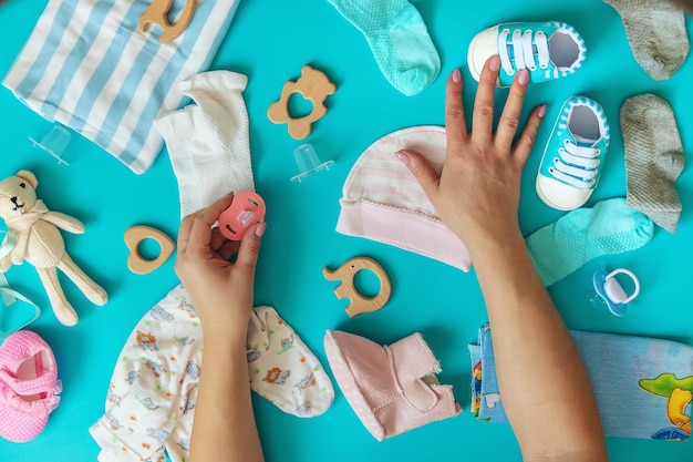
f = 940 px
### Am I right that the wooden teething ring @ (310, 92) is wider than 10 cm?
no

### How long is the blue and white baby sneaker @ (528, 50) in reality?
around 11.3 cm

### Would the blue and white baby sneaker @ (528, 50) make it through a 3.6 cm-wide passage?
no

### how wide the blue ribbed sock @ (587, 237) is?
around 5.1 cm

